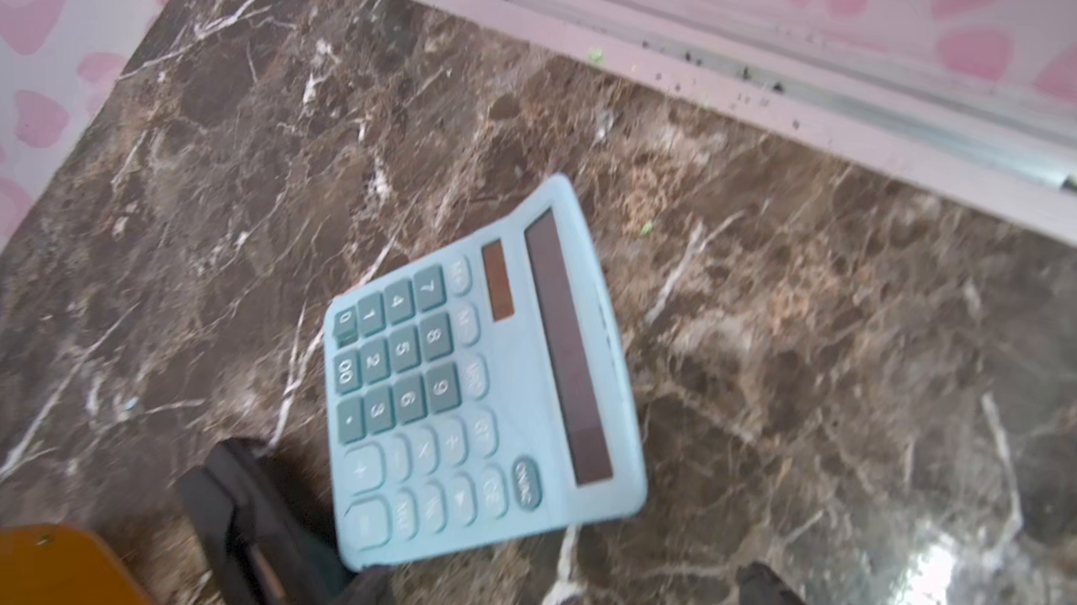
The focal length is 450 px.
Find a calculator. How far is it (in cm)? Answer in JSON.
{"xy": [485, 444], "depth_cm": 17.2}
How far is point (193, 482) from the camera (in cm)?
20.0
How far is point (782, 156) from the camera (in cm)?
19.2
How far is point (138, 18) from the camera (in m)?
0.351
